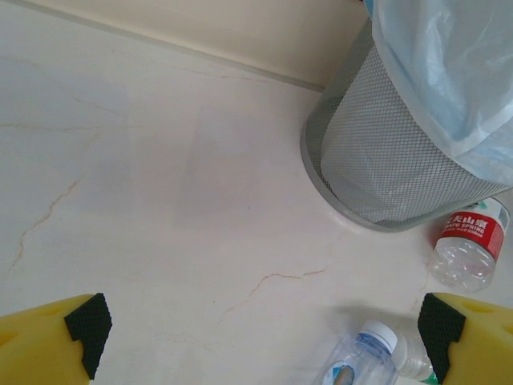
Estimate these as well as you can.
**Question:** Going from the top of the image toward the bottom, which do you get to later: the bottle @ x=467, y=249 or the ridged white cap @ x=377, y=329?
**Answer:** the ridged white cap

**Question:** Is the ridged white cap @ x=377, y=329 the wrong answer to 'which is more to the left in this image, the ridged white cap @ x=377, y=329 or the bottle @ x=467, y=249?'
**Answer:** no

**Question:** Seen by the camera, which item is not farther left, the ridged white cap @ x=377, y=329 or the bottle @ x=467, y=249?
**Answer:** the bottle

